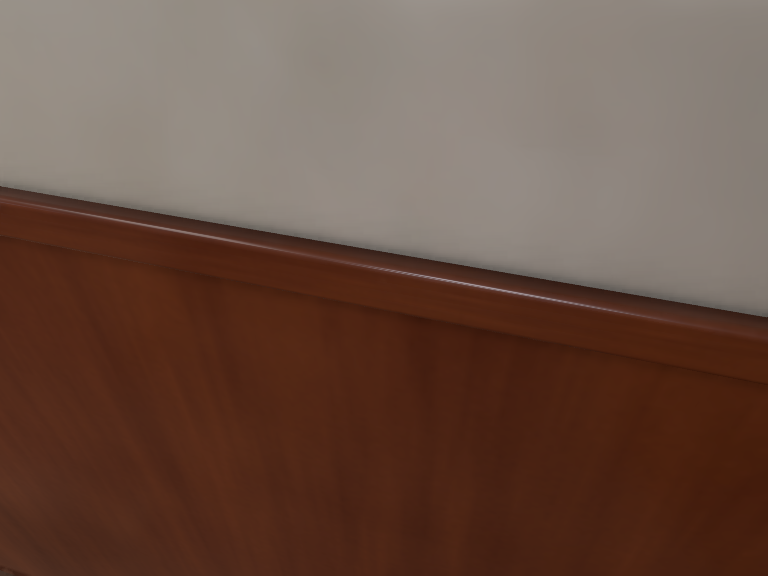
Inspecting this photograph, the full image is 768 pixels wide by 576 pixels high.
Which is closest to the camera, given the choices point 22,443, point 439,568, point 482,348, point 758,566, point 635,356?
point 635,356

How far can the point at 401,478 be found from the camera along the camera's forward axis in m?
0.508

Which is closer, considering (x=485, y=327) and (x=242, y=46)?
(x=242, y=46)

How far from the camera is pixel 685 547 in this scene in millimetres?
450

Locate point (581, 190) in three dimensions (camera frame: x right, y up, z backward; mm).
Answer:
(105, 52, -290)

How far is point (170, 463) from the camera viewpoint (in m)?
0.631

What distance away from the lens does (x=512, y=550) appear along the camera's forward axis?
1.751 feet

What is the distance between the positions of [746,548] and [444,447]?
0.246 meters

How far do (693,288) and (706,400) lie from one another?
8.6 cm

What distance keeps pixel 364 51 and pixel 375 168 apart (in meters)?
0.065

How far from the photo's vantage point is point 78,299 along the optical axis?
474 millimetres

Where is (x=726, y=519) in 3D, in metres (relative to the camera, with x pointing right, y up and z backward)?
(0.259, -0.175, -0.413)

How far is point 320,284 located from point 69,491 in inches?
25.89

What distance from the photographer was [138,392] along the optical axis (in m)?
0.547

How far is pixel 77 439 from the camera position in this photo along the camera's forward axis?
2.176ft

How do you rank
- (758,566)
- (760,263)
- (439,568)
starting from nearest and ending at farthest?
(760,263) < (758,566) < (439,568)

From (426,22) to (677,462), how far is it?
33.9 cm

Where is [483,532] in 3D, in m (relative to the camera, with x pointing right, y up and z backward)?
(0.096, -0.236, -0.528)

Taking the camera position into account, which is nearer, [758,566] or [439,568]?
[758,566]

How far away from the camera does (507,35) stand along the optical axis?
0.253m

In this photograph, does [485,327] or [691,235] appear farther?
[485,327]

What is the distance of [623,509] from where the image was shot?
0.442 metres

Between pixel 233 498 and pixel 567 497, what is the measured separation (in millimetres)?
387
